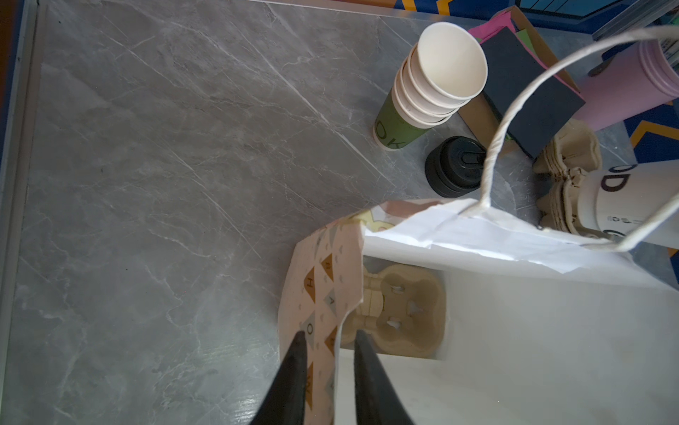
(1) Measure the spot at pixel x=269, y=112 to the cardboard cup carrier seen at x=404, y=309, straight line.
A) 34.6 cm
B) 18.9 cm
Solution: A
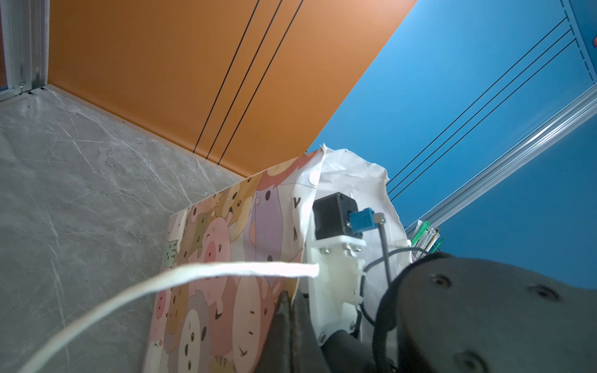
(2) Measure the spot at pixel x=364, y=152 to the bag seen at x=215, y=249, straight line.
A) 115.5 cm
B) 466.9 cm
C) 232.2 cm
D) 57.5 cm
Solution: D
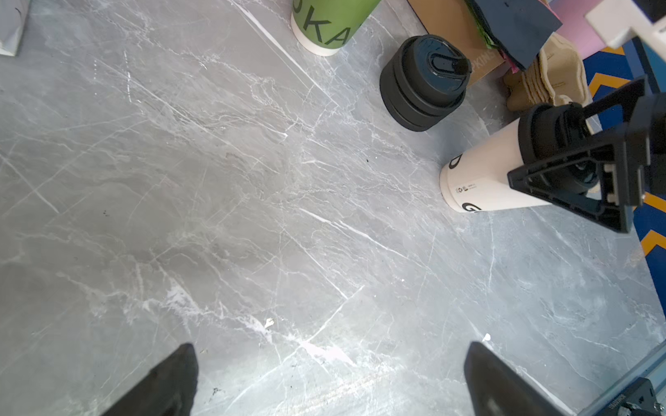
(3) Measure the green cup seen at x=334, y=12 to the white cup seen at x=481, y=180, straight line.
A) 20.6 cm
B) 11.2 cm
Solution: A
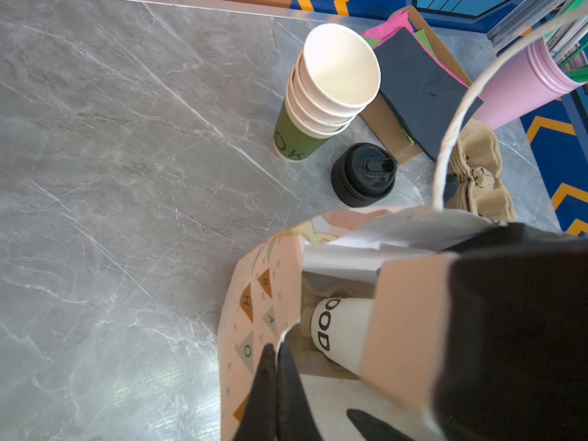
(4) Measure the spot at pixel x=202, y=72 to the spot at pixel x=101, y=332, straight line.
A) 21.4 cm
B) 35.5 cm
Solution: B
